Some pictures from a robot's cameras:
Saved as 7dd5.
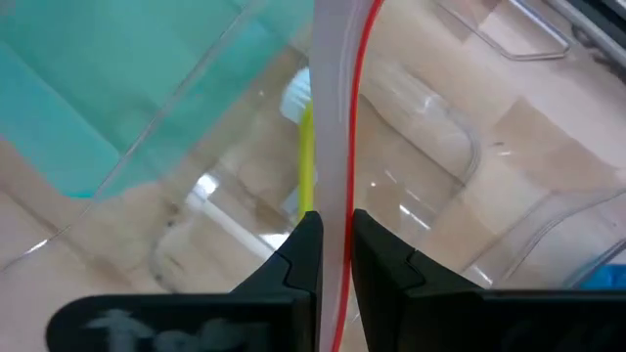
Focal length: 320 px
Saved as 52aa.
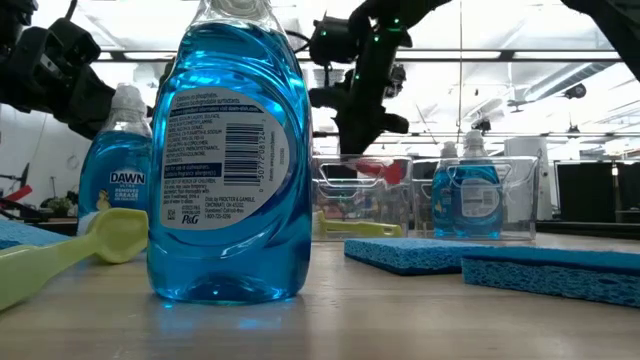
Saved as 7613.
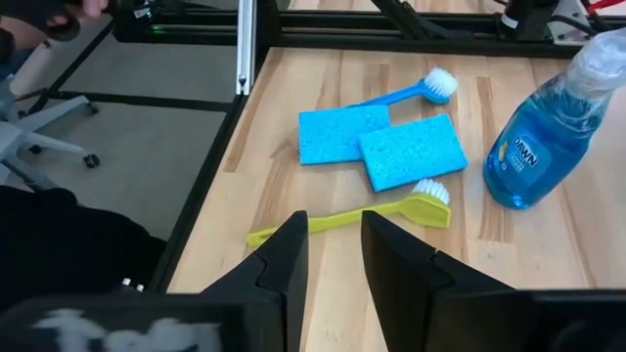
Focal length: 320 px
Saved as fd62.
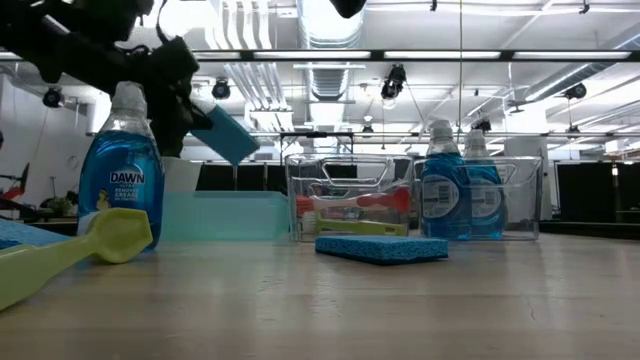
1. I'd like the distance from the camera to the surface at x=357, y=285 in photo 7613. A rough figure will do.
About 288 millimetres
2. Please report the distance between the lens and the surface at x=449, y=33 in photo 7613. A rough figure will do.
About 441 millimetres
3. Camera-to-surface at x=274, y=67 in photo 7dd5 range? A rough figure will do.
About 227 millimetres
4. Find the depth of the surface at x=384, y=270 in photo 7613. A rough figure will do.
About 90 millimetres
